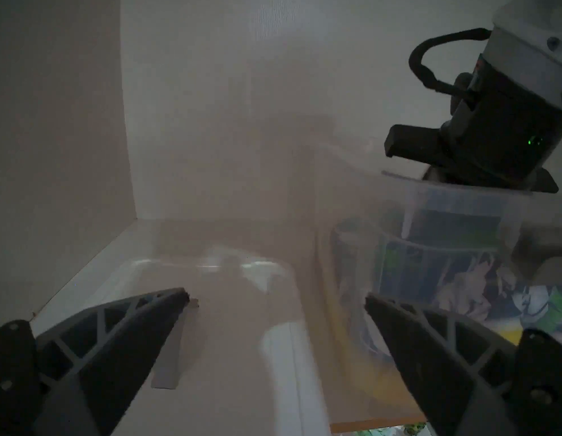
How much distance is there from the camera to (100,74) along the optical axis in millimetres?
470

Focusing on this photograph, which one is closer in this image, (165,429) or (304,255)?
(165,429)

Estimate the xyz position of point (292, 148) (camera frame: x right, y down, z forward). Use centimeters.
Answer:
(2.9, -16.4, 64.2)

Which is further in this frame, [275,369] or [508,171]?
[275,369]

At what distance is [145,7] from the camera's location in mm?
504

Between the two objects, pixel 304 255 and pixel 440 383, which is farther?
pixel 304 255

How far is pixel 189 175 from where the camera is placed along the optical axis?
0.64m

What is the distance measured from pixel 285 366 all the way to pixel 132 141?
1.897 ft

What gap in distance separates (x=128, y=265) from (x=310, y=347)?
13.60 inches

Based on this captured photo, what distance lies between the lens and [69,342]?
64 millimetres

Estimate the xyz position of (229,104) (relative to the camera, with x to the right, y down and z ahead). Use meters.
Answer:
(-0.113, -0.252, 0.595)

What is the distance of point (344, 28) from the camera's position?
55.6 cm

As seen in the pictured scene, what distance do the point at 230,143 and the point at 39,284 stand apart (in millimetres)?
455

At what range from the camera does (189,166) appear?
2.091ft

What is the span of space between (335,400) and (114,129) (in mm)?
619

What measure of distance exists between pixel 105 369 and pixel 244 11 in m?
0.66

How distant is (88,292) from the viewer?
1.282ft

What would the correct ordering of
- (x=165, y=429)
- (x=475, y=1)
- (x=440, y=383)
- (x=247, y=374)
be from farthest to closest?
(x=475, y=1) → (x=247, y=374) → (x=165, y=429) → (x=440, y=383)

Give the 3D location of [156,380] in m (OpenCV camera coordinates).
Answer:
(-0.123, 0.161, 0.252)

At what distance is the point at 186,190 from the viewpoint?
657mm

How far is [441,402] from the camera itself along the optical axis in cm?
6.4

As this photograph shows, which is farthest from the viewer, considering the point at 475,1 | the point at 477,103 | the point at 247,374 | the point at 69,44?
the point at 475,1

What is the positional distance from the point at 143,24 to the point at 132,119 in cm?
20.5
